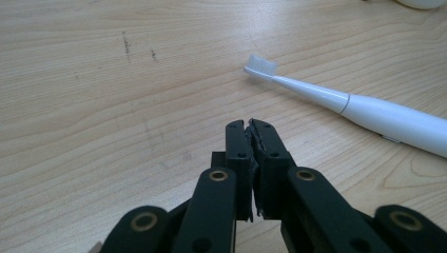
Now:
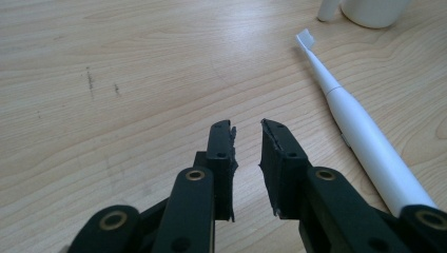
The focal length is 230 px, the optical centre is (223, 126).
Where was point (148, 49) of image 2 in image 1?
[184, 17]
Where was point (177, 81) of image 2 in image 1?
[215, 51]
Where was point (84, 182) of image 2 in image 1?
[123, 143]
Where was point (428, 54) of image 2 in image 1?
out of view
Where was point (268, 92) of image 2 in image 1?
[309, 67]
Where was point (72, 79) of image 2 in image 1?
[108, 42]
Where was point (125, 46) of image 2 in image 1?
[161, 14]
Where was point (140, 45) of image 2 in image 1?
[176, 14]
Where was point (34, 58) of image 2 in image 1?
[70, 20]
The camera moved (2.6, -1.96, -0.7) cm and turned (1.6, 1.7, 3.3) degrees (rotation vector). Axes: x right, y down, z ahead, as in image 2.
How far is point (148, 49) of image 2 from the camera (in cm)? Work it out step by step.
In image 1: (184, 17)
Lens distortion: small
Corrected for the turn = (184, 17) rotated by (-1.6, -1.7, -3.3) degrees = (171, 27)
Parallax in x = 171 − 148 = 23 px
Pixels from centre = 171 − 223 = -52 px
Depth = (focal length × move right − pixels from centre × move ahead) ÷ parallax = (230 × 2.6 − (-52) × (-0.7)) ÷ 23 = (598 − 36.4) ÷ 23 = 561.6 ÷ 23 = 24.4 cm
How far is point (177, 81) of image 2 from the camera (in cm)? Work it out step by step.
In image 1: (215, 51)
Lens distortion: small
Corrected for the turn = (215, 51) rotated by (-1.6, -1.7, -3.3) degrees = (204, 59)
Parallax in x = 204 − 177 = 27 px
Pixels from centre = 204 − 223 = -19 px
Depth = (focal length × move right − pixels from centre × move ahead) ÷ parallax = (230 × 2.6 − (-19) × (-0.7)) ÷ 27 = (598 − 13.3) ÷ 27 = 584.7 ÷ 27 = 21.7 cm
